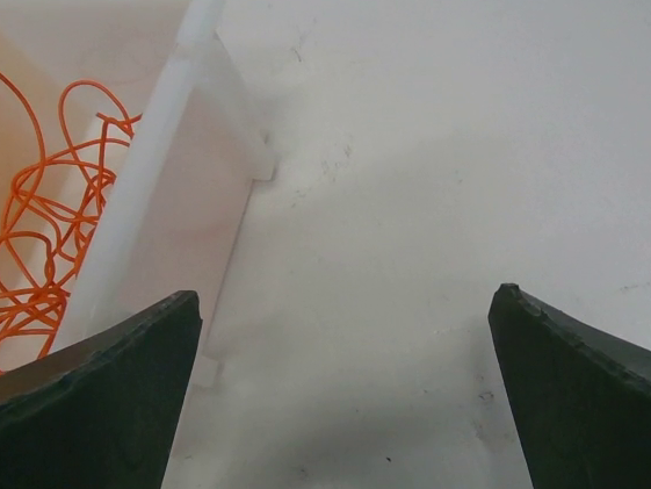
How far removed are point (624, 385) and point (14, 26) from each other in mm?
242

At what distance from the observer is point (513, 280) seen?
0.188 metres

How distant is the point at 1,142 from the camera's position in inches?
8.25

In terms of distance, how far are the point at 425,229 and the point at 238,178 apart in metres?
0.082

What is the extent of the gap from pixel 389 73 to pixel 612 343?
0.591 feet

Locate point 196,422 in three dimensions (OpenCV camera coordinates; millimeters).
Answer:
(-49, 68, 195)

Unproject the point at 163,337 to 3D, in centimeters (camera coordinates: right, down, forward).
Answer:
(-3.9, 2.2, 12.3)

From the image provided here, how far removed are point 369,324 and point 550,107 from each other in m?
0.124

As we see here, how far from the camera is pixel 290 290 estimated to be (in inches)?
8.20

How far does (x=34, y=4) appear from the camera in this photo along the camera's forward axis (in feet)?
0.658

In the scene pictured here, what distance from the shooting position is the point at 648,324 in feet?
0.557

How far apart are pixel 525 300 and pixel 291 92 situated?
0.169m

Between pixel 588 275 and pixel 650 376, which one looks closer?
pixel 650 376

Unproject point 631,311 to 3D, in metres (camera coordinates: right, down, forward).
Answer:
(0.109, 0.024, 0.173)

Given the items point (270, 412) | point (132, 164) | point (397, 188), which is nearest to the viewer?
point (132, 164)

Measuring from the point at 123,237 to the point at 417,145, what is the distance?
0.438 ft

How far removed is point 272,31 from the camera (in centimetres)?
27.2

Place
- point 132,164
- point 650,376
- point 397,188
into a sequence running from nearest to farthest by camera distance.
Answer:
point 650,376
point 132,164
point 397,188

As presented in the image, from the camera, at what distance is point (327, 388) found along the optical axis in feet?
0.619

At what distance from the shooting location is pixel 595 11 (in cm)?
22.9

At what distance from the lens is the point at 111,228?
5.52 inches

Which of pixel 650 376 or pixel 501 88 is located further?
pixel 501 88

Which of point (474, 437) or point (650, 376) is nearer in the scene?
point (650, 376)
